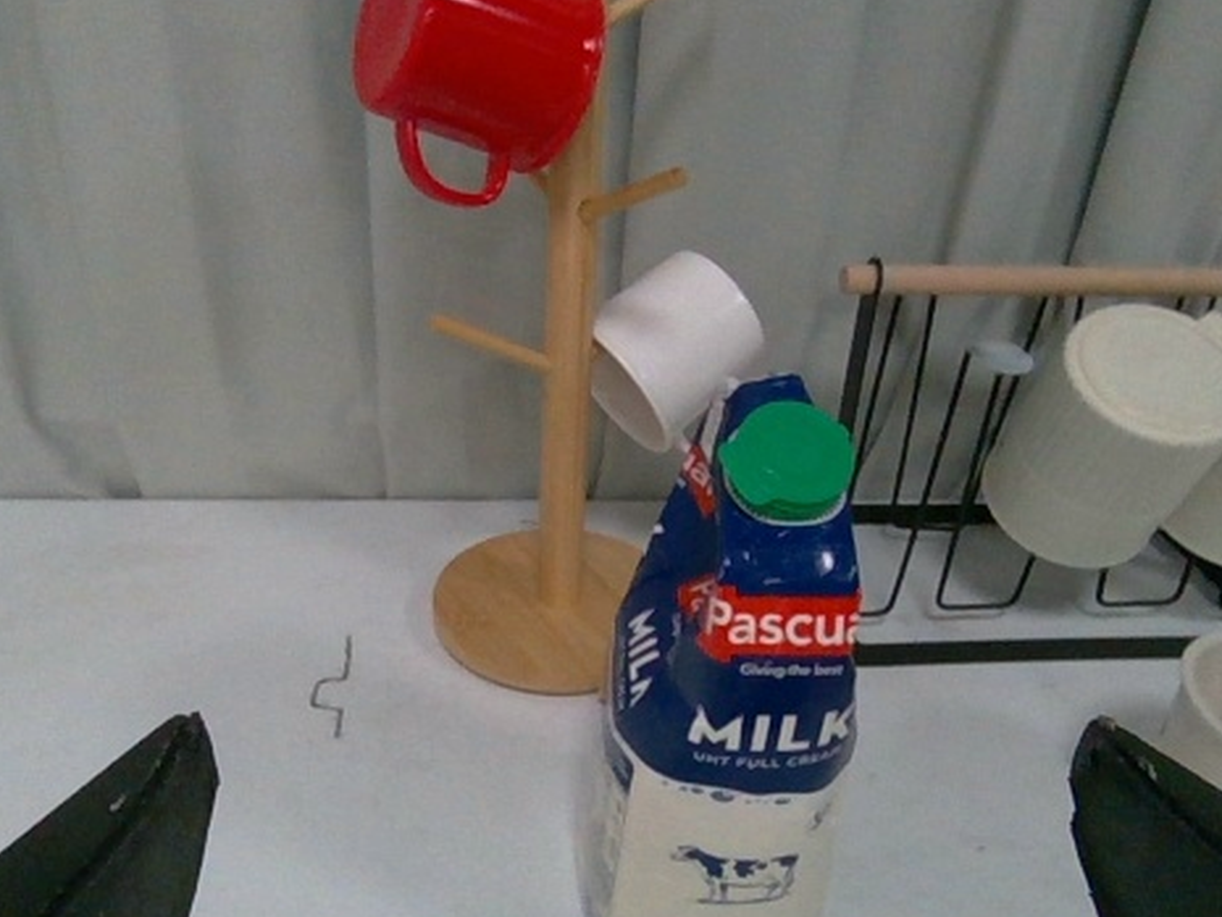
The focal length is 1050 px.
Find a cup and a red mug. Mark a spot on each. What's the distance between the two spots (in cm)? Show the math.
Cup: pixel (676, 332), depth ≈ 46.1 cm
Red mug: pixel (479, 43), depth ≈ 35.3 cm
Offset across the image ≈ 11.4 cm
Depth offset = 46.1 − 35.3 = 10.8 cm
Straight-line distance = √(offset across the image² + depth offset²) = √(11.4² + 10.8²) = 15.7 cm
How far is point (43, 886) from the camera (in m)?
0.074
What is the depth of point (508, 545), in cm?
56.5
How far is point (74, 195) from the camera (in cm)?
49.2
